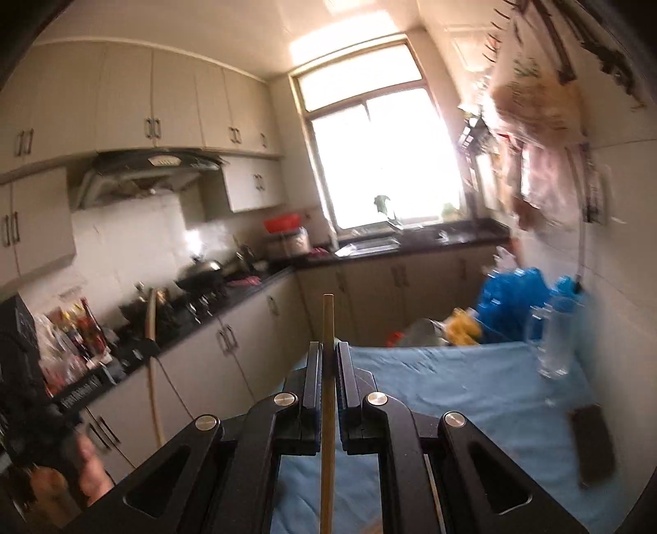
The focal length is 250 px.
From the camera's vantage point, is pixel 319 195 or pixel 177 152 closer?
pixel 177 152

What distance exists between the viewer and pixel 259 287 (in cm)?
143.5

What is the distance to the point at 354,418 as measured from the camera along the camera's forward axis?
0.071 meters

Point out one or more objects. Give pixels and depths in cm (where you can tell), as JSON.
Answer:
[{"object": "clear glass jug", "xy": [554, 341]}, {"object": "blue cloth", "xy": [472, 394], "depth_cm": 38.9}, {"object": "counter", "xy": [236, 293], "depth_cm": 138.0}, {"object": "dark phone", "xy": [593, 444]}]

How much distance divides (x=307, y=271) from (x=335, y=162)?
1.053 meters

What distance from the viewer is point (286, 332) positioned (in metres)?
1.630

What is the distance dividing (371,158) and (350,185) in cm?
30.2

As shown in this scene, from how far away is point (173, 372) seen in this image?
87.1 centimetres

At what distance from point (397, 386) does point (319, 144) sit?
216.7 cm

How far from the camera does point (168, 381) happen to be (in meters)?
0.843

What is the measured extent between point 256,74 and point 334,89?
75.1cm

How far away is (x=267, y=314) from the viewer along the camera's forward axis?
1.478 metres

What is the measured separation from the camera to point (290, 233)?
172.3cm

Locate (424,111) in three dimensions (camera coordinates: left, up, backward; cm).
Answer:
(-81.0, 139.3, -156.5)

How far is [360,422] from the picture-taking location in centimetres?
7.0

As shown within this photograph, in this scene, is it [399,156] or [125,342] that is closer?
[125,342]

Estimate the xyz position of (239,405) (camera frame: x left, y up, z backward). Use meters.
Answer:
(0.451, -0.648, -1.180)

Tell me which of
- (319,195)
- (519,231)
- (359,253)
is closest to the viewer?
(519,231)
